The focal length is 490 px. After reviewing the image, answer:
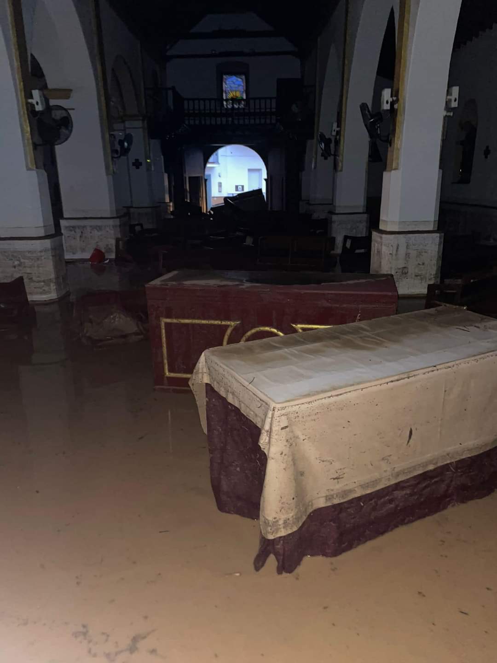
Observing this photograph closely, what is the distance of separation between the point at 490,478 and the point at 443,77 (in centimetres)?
530

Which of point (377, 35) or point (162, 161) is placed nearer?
point (377, 35)

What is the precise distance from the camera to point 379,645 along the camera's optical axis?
6.32ft

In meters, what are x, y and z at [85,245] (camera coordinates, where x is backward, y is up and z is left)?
(-10.69, 1.87, 3.56)

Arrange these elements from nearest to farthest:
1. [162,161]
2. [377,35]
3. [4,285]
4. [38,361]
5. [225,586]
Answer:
[225,586] → [38,361] → [4,285] → [377,35] → [162,161]

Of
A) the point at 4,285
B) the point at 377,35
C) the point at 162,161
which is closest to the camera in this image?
the point at 4,285

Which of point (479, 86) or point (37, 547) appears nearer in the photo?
point (37, 547)

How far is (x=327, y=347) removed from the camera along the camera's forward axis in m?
2.67

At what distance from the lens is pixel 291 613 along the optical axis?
2.07m

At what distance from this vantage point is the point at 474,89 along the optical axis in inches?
451

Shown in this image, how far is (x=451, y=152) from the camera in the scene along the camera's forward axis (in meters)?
13.0

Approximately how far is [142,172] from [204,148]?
26.9 ft

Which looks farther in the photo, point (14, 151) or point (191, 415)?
point (14, 151)

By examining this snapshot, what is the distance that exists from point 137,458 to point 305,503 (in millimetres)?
1454

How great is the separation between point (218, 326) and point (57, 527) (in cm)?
186

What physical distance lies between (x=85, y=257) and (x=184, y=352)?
298 inches

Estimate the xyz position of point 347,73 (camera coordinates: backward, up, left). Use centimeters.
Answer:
(-925, 487, -186)

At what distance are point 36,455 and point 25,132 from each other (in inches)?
201

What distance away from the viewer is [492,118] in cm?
1073

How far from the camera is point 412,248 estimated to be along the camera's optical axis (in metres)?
6.87

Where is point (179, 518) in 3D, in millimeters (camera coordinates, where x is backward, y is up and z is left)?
(-2660, -1015, 376)

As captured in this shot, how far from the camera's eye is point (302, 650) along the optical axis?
6.28 ft

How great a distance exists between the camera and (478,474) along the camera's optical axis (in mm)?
2744
